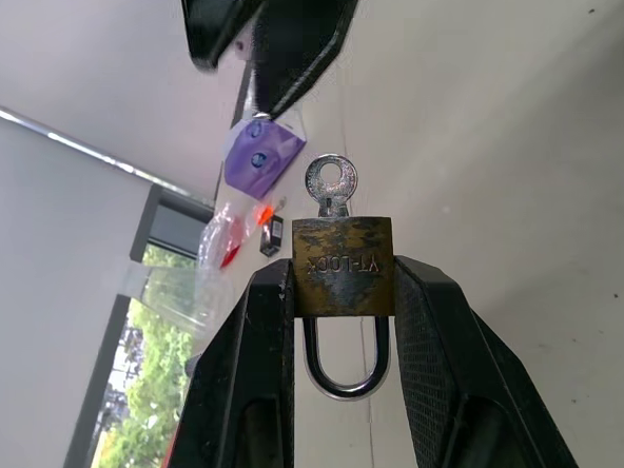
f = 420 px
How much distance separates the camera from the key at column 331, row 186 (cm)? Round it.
11
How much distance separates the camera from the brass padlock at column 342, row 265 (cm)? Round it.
10
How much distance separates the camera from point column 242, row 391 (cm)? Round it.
6
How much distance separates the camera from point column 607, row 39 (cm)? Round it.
21
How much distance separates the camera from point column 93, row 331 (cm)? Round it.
84
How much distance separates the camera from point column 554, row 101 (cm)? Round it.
22
